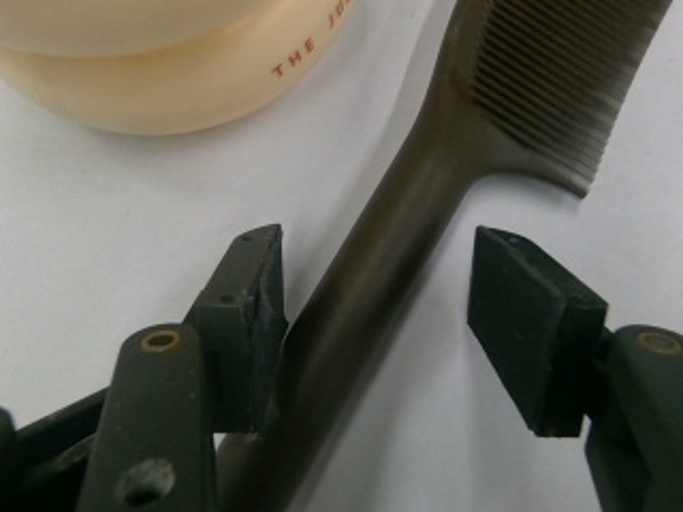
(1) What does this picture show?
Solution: It shows a dark comb lying between the two jaws of a gripper, with part of a rounded object with lettering nearby.
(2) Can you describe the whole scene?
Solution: A dark comb lies diagonally on a plain white surface, with its teeth towards the top right. The open black jaws of a gripper sit on either side of its handle. Part of a smooth, rounded object with small reddish lettering is visible at the top left.
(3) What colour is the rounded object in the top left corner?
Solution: It is a pale cream colour.
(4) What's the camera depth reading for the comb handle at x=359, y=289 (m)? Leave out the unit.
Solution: 0.099
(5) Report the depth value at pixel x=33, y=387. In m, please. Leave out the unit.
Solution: 0.110
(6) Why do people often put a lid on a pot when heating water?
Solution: A lid keeps the heat in, so the water boils sooner.
